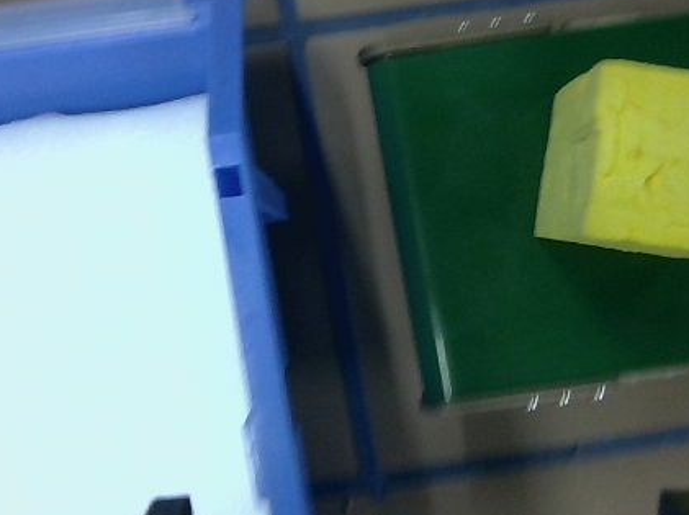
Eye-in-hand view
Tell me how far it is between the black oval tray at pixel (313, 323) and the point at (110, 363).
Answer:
I can't see the black oval tray here.
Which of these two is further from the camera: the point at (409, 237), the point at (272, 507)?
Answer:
The point at (409, 237)
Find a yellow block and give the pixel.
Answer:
(652, 159)
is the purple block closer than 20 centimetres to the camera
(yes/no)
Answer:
I can't tell, because I don't see any purple block.
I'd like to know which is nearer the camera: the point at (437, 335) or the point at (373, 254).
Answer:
The point at (437, 335)
